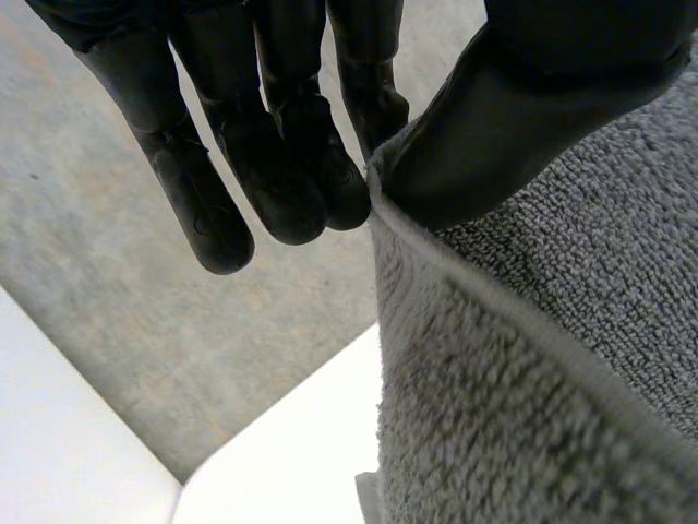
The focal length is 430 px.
Operator: How far is the point at (442, 62) from where the picture was taken?
Robot: 70.4 cm
Operator: How far away does the point at (120, 361) sit from the point where this was shot?
Robot: 62.0 cm
Operator: Please tell me the depth of the point at (254, 221) as seen from the camera.
Robot: 64.9 cm
Operator: In this picture, how far from the camera is the point at (345, 120)?
Robot: 67.3 cm
Operator: Need depth of the point at (91, 80) from the camera.
Robot: 59.0 cm
Operator: The point at (442, 62) is how far from the point at (91, 80)?
Robot: 53.1 cm
